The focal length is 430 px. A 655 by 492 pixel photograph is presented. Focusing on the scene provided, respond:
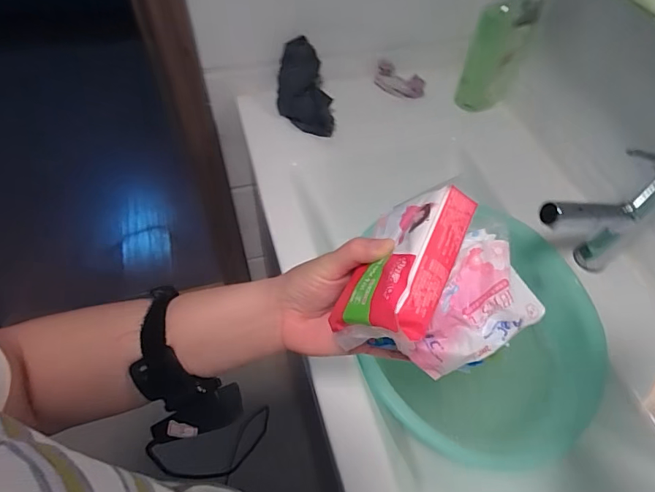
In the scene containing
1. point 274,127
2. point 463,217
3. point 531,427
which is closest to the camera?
point 463,217

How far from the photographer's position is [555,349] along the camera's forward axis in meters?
0.599

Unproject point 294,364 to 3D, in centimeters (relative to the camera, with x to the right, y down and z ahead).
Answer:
(-10.9, 39.0, 141.9)

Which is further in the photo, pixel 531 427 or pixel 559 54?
pixel 559 54

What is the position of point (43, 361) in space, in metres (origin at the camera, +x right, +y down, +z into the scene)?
(-0.210, 0.085, 0.325)

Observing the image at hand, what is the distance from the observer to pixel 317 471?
1.360 metres

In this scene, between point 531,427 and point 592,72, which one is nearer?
point 531,427

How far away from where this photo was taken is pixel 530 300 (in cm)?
27.3

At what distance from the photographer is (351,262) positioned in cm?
30.3

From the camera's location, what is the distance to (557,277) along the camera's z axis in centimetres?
62.8

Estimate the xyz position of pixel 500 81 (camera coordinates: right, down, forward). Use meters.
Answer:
(0.317, -0.301, 0.773)

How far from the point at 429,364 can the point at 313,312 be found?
9.8 centimetres

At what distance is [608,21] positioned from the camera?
1.973ft

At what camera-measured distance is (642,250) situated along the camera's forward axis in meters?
0.580

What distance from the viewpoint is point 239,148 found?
906mm

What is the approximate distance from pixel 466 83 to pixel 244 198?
0.552 meters

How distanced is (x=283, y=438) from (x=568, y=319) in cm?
106.5

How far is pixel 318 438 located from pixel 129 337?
1203 millimetres

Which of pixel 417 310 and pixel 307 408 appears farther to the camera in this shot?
pixel 307 408

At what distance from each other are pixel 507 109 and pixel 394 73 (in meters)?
0.233

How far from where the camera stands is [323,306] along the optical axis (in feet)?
1.068

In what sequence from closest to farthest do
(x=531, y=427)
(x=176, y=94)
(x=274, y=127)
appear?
(x=531, y=427) < (x=274, y=127) < (x=176, y=94)

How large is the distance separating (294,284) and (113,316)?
148 millimetres
